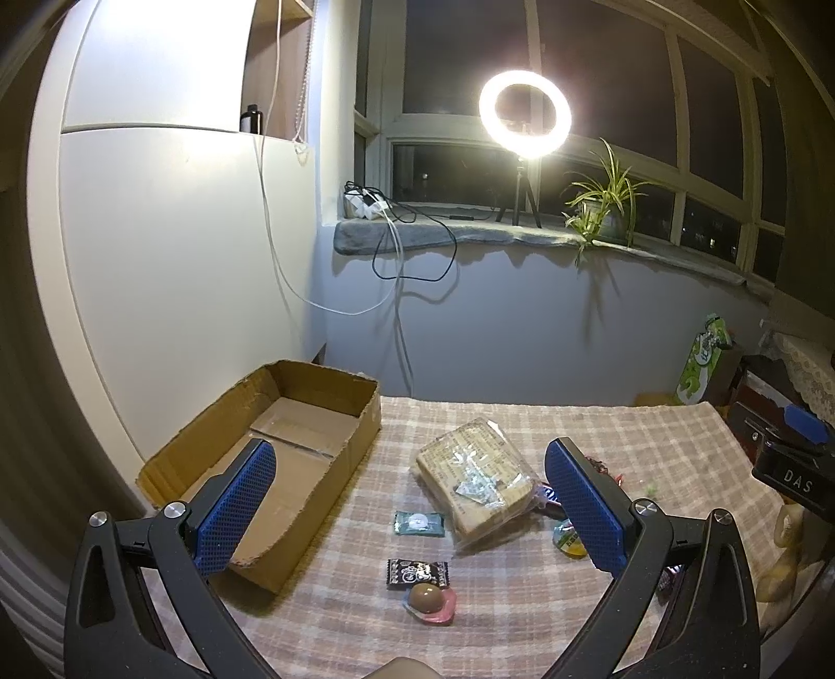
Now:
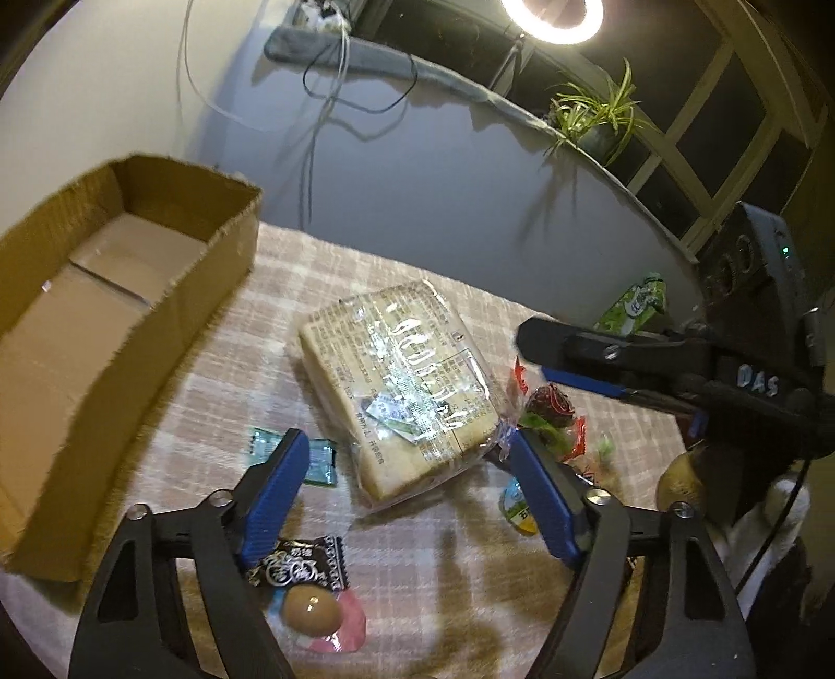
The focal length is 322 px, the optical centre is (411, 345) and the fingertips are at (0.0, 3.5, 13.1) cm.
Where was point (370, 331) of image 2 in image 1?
[454, 451]
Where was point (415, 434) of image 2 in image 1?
[482, 499]
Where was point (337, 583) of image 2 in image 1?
[443, 583]
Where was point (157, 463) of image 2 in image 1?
[339, 532]
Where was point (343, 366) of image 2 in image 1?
[441, 471]
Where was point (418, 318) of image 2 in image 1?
[479, 439]
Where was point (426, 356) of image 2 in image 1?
[484, 458]
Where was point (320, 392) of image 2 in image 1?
[432, 489]
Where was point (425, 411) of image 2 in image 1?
[486, 486]
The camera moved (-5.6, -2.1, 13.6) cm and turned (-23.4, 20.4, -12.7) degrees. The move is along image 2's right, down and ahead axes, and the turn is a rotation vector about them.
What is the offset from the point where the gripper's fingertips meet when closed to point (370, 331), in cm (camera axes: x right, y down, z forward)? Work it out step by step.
Same point in image 1: (454, 451)
Lens distortion: small
Corrected for the turn = (454, 451) rotated by (23.4, -20.4, 12.7) degrees = (328, 310)
Shift in x = 328 - 370 = -42 px
Pixels from centre = 328 - 411 = -83 px
Depth = (focal length * move right - pixels from centre * move ahead) / shift = (322 * (-5.6) - (-83) * 13.6) / (-42) = (-1803.2 - (-1128.8)) / (-42) = -674.4 / (-42) = 16.1 cm
Right of the camera = (x - centre x) * depth / focal length = (370 - 411) * 16.1 / 322 = -2.1 cm
Down from the camera = (y - centre y) * depth / focal length = (331 - 345) * 16.1 / 322 = -0.7 cm
Offset = (right, down, depth) - fingertips = (-2.1, -0.7, 16.1) - (0.0, 3.5, 13.1) = (-2.1, -4.2, 3.0) cm
Between the fingers? no
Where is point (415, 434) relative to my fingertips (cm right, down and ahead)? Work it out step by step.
Same point in image 1: (482, 499)
Lens distortion: too large to triangulate
Estimated depth ≈ 14.8 cm
Right of the camera = (x - centre x) * depth / focal length = (415 - 411) * 14.8 / 322 = 0.2 cm
Down from the camera = (y - centre y) * depth / focal length = (434 - 345) * 14.8 / 322 = 4.1 cm
Offset = (right, down, depth) - fingertips = (0.2, 4.1, 14.8) - (0.0, 3.5, 13.1) = (0.2, 0.6, 1.7) cm
Between the fingers? maybe
